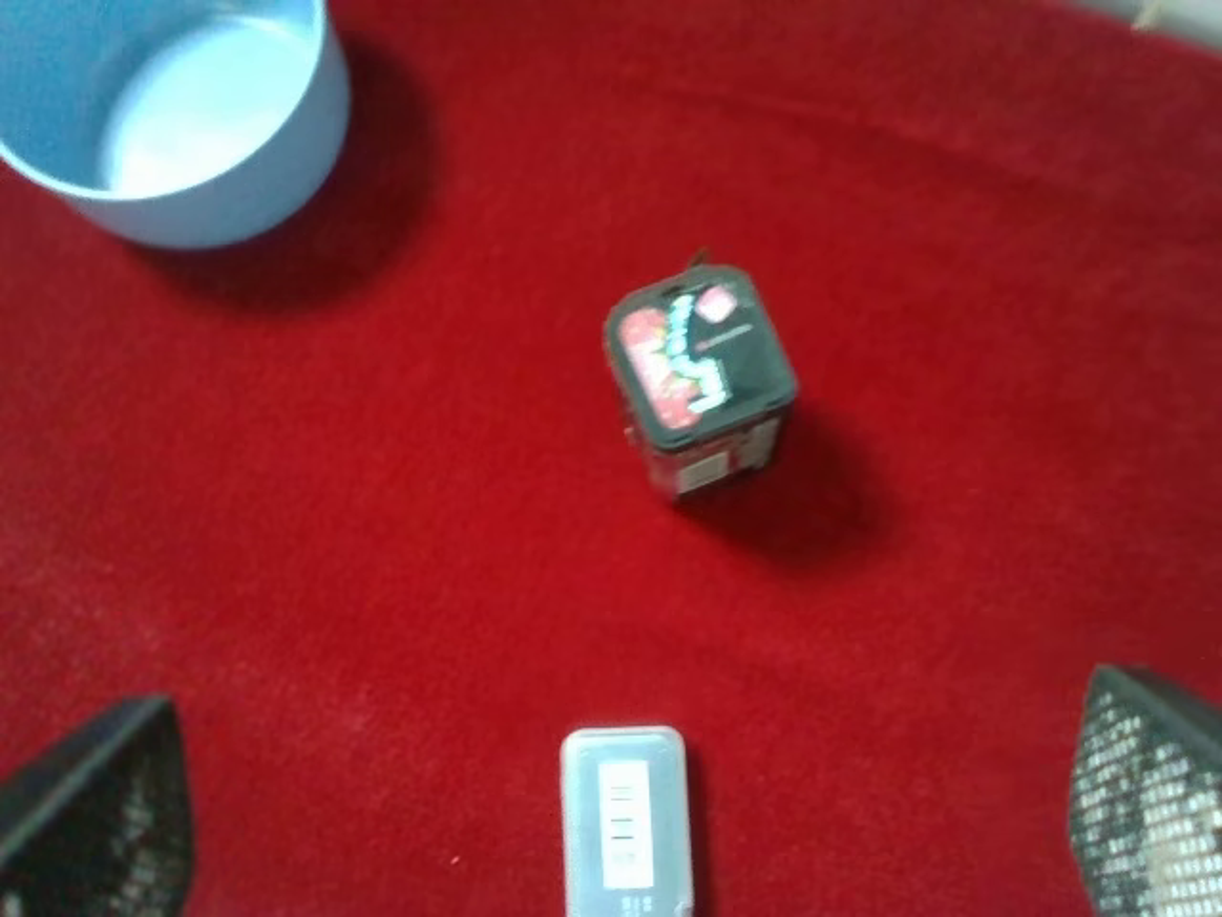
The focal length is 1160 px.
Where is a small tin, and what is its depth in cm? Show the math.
Location: (707, 381)
Edges: (627, 410), (779, 344)
Size in the image = √((779 − 627)² + (410 − 344)²) = 166 px
Physical size ≈ 4.3 cm
Distance = focal length × physical size ÷ size in the image = 1160 × 4.3 ÷ 166 = 30.0 cm
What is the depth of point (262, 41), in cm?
41.3
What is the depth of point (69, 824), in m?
0.087
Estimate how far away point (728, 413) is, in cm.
29.5
